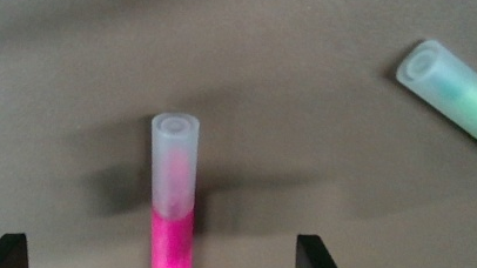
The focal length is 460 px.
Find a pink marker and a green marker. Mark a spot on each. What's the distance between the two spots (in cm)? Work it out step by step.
Pink marker: at (175, 129), depth ≈ 14.9 cm
Green marker: at (430, 71), depth ≈ 13.4 cm
Offset in the image plane ≈ 7.8 cm
Depth offset = 14.9 - 13.4 = 1.5 cm
Straight-line distance = sqrt(offset in the image plane^2 + depth offset^2) = sqrt(7.8^2 + 1.5^2) = 7.9 cm
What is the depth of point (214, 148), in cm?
16.1
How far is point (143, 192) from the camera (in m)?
0.17
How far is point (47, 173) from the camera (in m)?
0.17
